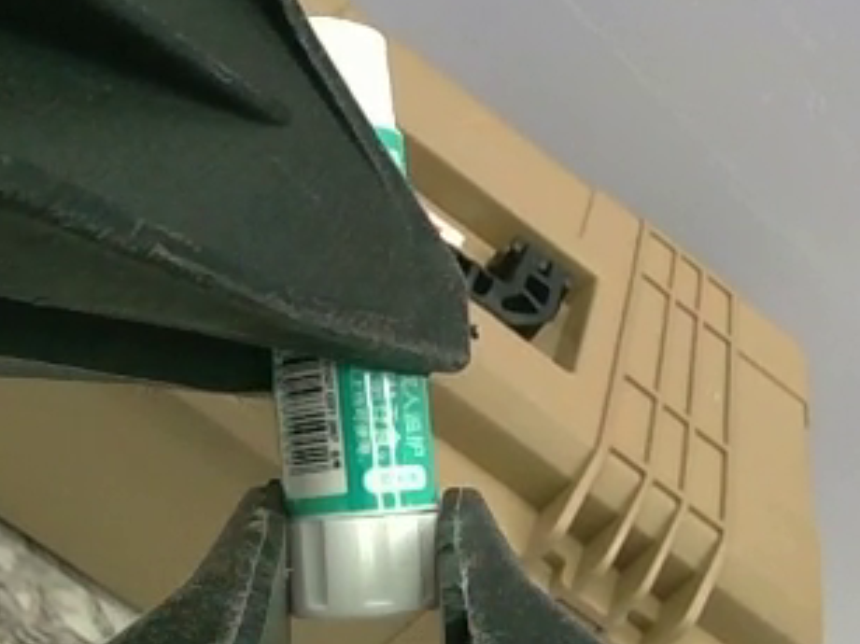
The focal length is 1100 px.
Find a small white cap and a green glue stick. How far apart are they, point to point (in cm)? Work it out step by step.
Small white cap: at (365, 567), depth ≈ 12.6 cm
Green glue stick: at (357, 446), depth ≈ 12.8 cm
Offset across the image ≈ 1.4 cm
Depth offset = 12.8 - 12.6 = 0.2 cm
Total distance = sqrt(offset across the image^2 + depth offset^2) = sqrt(1.4^2 + 0.2^2) = 1.4 cm
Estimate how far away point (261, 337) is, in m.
0.12
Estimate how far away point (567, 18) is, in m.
0.62
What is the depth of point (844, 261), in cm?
57.8
